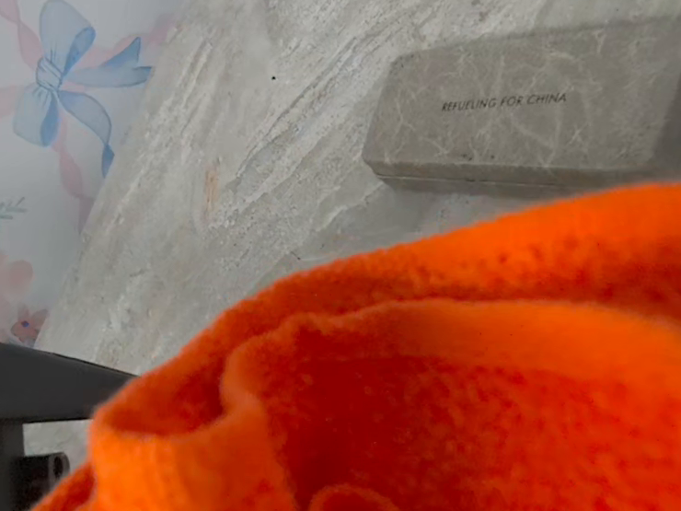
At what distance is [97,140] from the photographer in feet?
2.38

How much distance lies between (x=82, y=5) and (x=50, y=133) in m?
0.13

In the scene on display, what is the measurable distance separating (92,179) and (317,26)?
357 mm

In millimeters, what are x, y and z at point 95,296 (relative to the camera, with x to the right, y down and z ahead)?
(-255, 40, 611)

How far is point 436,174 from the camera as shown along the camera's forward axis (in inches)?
14.32

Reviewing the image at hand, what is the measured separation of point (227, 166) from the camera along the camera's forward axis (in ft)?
1.76

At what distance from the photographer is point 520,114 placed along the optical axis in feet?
1.08

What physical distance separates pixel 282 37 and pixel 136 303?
0.828 ft

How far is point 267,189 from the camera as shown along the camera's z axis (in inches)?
19.36

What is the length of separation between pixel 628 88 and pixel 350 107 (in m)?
0.20

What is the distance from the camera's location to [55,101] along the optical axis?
2.245ft

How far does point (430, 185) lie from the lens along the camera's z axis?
38.3 centimetres

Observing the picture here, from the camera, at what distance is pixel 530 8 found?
0.39 meters

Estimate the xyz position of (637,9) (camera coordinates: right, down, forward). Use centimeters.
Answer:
(14.6, -11.1, 35.3)

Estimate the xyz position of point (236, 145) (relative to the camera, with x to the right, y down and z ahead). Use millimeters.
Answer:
(-92, -83, 536)

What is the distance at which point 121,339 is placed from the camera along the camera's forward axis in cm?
55.4
